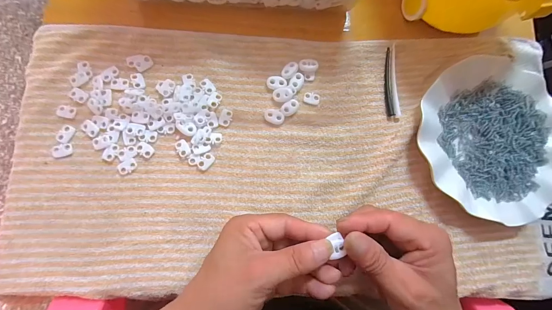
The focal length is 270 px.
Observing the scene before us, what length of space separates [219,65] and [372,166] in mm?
204

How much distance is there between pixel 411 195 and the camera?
11.73 inches

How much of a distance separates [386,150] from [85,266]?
32.8 cm

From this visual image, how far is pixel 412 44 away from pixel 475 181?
175mm

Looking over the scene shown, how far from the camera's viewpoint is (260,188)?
0.285m

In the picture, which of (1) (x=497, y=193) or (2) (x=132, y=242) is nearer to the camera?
(2) (x=132, y=242)

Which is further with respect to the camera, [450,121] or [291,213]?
[450,121]

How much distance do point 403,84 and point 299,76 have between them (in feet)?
0.416

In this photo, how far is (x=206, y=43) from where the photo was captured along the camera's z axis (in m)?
0.298

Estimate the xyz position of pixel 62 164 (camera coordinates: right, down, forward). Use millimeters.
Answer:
(-214, 10, 269)

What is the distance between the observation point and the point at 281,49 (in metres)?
0.309

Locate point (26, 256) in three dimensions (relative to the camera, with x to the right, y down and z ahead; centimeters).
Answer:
(-23.7, 9.7, 25.4)

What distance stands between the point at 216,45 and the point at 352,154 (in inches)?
7.66

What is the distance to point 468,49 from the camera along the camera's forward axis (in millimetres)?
323

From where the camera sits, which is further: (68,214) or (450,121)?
(450,121)

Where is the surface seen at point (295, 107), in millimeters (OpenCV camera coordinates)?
(21, -53, 298)

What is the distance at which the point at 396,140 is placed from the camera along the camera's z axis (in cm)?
30.1

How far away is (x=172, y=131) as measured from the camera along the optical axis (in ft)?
0.929

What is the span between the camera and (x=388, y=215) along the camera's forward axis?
0.215 m

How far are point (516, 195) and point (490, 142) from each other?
0.064 metres

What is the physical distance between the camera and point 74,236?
25.9 centimetres
